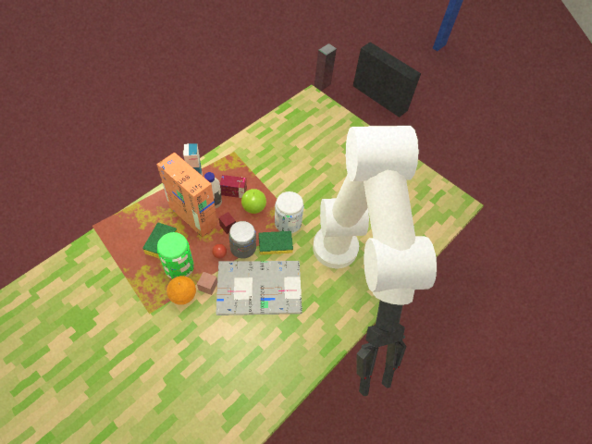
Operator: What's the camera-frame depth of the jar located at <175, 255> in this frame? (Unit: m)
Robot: 1.21 meters
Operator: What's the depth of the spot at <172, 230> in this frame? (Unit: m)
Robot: 1.37 meters
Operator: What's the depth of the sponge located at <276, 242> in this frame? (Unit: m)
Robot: 1.38 meters
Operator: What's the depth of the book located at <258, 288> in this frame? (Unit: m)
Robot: 1.31 meters
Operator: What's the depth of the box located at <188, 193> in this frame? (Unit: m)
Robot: 1.24 meters
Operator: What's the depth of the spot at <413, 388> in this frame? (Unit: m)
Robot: 1.79 meters
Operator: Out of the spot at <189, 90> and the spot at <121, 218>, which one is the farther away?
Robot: the spot at <189, 90>
